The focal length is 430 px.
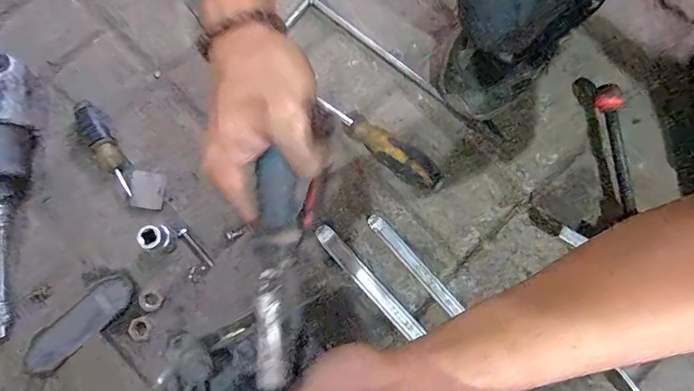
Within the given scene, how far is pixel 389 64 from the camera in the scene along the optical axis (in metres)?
0.546

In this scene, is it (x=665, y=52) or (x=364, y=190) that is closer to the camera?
(x=364, y=190)

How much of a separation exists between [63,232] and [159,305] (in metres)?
0.150

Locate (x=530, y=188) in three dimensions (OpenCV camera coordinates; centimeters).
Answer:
(21.9, -0.8, 51.1)

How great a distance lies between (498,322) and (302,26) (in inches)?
17.49

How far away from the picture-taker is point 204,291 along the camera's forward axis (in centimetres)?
49.7

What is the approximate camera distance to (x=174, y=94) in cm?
54.6

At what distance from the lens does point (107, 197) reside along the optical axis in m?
0.531

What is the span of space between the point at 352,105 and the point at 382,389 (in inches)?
14.56

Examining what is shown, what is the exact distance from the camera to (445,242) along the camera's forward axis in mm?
508

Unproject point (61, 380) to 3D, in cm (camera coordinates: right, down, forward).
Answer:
(-31.0, 20.0, 46.5)

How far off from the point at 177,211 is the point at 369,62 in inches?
11.79

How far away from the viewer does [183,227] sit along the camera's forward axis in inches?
19.96

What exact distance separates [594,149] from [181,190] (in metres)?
0.494

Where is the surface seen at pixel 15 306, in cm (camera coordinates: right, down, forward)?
(-37.1, 12.5, 48.1)

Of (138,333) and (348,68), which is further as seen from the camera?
(348,68)

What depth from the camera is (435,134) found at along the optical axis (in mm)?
524

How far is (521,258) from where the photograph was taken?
49.5cm

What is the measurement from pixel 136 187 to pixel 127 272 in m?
0.101

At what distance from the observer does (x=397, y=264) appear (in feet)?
1.637
